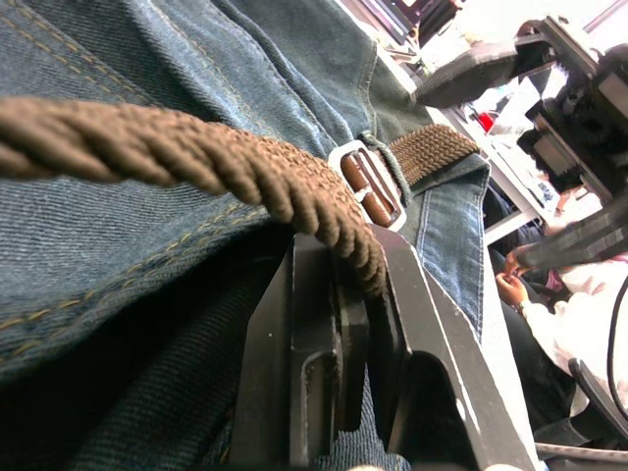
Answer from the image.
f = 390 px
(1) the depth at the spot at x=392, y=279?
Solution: 6.7 cm.
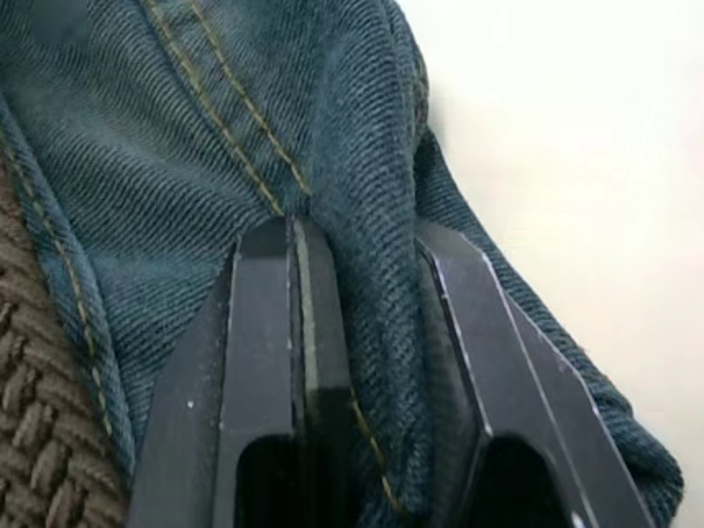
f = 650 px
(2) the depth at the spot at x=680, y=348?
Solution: 9.5 cm.
